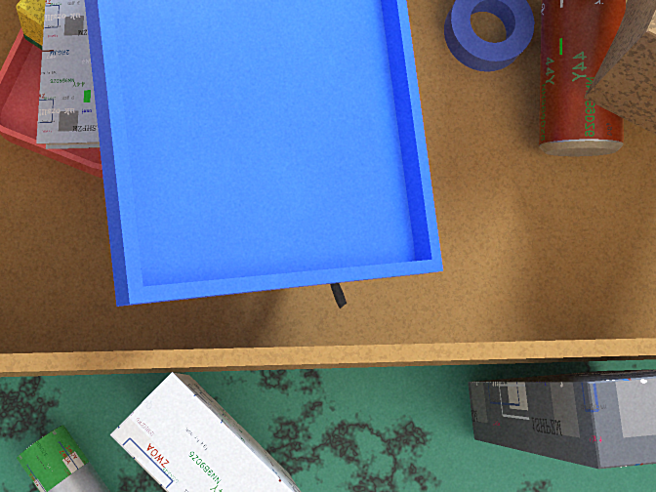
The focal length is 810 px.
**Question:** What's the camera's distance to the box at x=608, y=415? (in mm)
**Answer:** 363

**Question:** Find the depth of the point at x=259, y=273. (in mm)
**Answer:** 389

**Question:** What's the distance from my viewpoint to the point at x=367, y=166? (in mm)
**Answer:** 435

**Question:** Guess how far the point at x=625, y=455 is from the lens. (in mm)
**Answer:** 361

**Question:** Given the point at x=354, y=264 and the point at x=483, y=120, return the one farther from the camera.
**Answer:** point at x=483, y=120

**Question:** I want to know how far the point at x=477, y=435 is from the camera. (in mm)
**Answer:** 529

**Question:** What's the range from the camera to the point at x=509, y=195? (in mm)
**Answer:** 565

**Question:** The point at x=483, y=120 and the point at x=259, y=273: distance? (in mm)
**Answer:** 253

